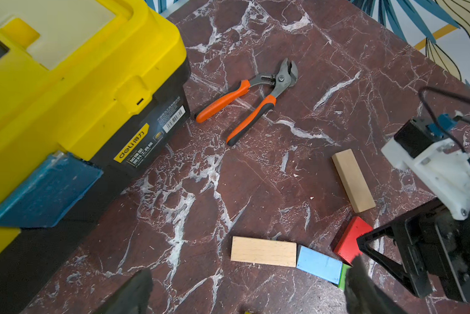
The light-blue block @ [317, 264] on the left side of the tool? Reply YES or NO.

NO.

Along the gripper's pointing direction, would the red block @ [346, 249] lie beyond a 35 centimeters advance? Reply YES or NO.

NO.

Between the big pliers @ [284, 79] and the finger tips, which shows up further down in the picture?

The finger tips.

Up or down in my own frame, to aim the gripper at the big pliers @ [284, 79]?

up

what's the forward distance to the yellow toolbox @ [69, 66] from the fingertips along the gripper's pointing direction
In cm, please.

11.5

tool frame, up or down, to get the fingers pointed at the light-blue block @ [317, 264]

down

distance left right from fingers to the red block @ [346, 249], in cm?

right 14.1

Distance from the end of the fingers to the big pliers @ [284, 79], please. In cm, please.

33.5

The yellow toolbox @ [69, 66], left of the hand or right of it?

left

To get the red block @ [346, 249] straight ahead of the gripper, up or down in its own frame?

down

